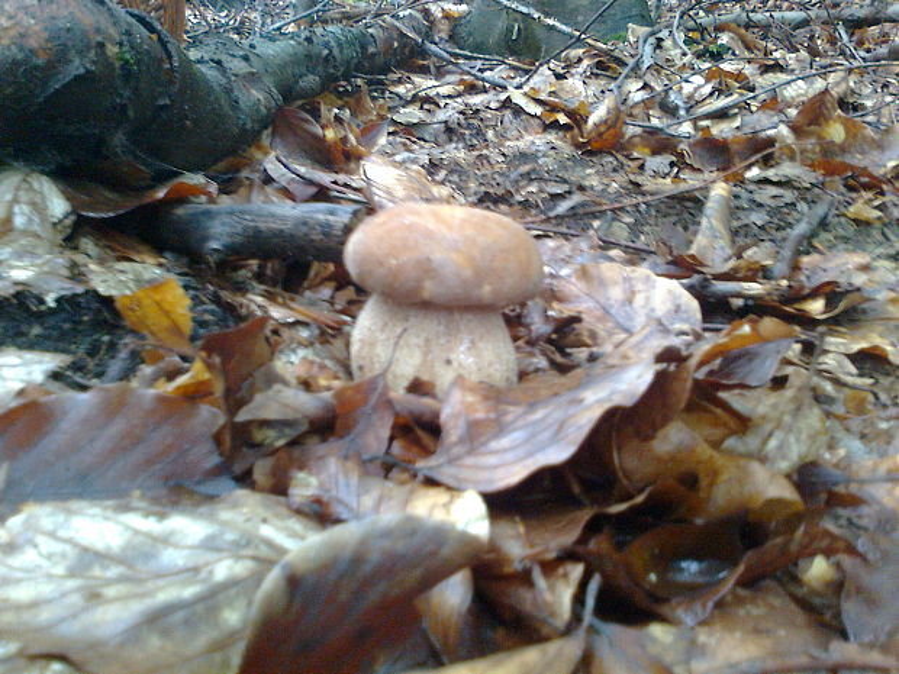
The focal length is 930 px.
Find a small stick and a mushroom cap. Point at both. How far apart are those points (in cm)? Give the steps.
Small stick: pixel (801, 236), depth ≈ 41.9 cm
Mushroom cap: pixel (444, 257), depth ≈ 26.6 cm
Gap in the image plane ≈ 16.2 cm
Depth gap = 41.9 - 26.6 = 15.3 cm
Straight-line distance = sqrt(gap in the image plane^2 + depth gap^2) = sqrt(16.2^2 + 15.3^2) = 22.3 cm
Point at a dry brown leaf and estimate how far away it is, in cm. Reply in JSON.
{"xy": [524, 428], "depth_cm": 23.9}
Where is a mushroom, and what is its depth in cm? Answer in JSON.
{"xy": [438, 293], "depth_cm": 26.8}
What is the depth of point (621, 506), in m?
0.223
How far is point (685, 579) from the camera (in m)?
0.223
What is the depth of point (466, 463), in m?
0.234
